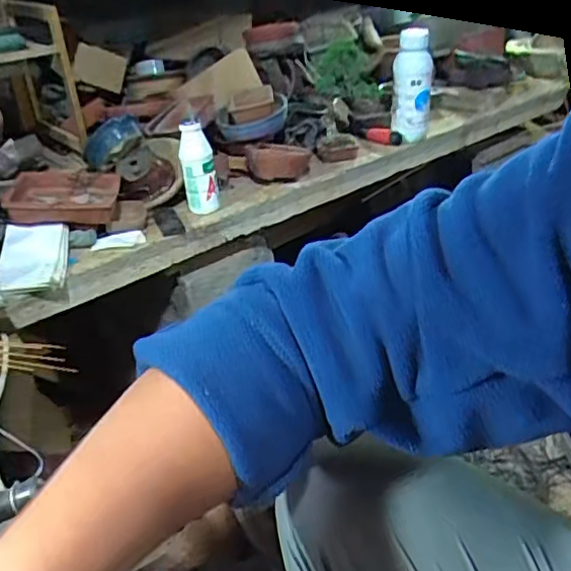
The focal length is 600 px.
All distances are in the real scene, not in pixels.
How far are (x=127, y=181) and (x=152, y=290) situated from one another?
6.84 inches

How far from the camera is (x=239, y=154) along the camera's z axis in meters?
1.032

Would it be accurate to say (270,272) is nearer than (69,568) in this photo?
No

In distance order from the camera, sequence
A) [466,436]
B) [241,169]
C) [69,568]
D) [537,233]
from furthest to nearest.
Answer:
[241,169], [466,436], [537,233], [69,568]

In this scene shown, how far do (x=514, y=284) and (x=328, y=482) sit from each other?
7.59 inches

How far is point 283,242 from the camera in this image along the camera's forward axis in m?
1.087

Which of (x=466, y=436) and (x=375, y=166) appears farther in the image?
(x=375, y=166)

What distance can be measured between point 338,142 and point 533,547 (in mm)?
787

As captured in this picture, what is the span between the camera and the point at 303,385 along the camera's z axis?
1.082ft

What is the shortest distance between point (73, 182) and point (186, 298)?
0.823 feet

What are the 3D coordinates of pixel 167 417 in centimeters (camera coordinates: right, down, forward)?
(-5.9, 6.6, 30.1)

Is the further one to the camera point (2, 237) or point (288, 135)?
point (288, 135)

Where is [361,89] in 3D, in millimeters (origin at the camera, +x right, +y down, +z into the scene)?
(129, -331, 1019)

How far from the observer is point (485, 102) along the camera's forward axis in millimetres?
1238

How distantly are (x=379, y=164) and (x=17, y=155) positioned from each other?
607 millimetres

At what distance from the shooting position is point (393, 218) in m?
0.353

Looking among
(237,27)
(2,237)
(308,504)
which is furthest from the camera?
(237,27)

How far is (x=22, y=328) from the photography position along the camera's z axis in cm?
82.0

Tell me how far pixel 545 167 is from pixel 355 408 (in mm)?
155

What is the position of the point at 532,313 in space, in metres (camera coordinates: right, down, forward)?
(0.115, 0.013, 0.281)

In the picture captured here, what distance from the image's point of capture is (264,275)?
0.361 metres

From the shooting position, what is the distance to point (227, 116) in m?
1.058

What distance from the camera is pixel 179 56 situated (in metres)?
1.379
